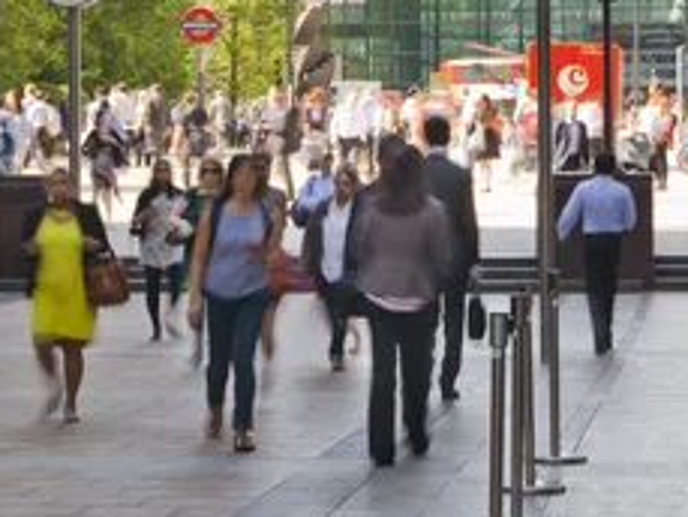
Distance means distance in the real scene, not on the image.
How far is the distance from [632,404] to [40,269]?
3.74m

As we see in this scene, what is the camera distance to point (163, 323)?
23412 mm

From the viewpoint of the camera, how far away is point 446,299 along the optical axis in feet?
58.7

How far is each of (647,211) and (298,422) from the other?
522 inches

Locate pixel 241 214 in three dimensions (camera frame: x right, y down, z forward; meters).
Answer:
(-0.55, -0.24, 14.64)

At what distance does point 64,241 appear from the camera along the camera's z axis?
1593cm

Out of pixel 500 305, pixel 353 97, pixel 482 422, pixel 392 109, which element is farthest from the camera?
pixel 392 109

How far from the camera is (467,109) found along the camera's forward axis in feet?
160

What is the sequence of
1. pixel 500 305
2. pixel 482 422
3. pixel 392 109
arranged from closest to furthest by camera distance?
1. pixel 482 422
2. pixel 500 305
3. pixel 392 109

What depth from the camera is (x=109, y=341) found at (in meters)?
22.2

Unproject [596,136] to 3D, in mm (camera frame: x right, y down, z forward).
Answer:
(4416, -2130, 47285)

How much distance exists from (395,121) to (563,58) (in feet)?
19.2

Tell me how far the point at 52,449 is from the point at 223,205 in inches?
64.2

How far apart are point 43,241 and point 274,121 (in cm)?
3201

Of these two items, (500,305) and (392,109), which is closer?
(500,305)

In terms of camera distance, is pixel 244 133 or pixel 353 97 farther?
pixel 244 133

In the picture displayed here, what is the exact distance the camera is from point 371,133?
4750cm

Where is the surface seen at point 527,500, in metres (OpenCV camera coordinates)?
(0.81, 1.07, 11.99)

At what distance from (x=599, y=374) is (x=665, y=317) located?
5.73 metres

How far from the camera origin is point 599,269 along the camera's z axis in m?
20.7

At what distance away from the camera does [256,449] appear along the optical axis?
1427 cm

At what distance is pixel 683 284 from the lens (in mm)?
28399
